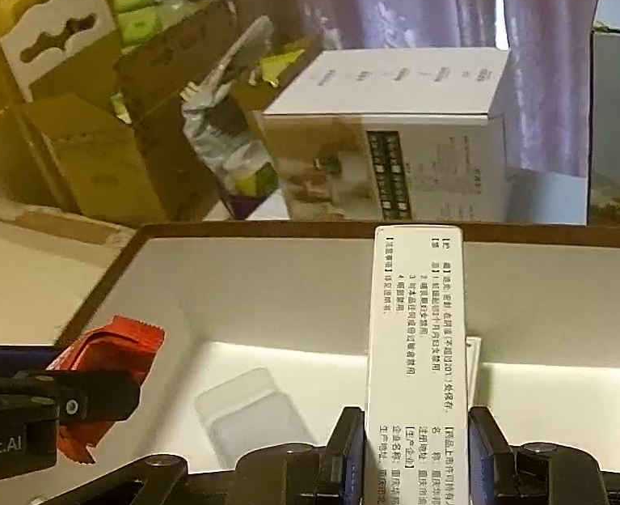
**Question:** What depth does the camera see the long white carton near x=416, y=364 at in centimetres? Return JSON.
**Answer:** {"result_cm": 13.8}

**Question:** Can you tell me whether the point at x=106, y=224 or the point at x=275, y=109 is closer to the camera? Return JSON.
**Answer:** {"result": "point at x=275, y=109"}

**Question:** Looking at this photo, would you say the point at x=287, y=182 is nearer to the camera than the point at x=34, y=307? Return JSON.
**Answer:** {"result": true}

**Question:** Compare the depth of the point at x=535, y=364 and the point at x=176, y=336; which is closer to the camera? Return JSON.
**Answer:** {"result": "point at x=535, y=364"}

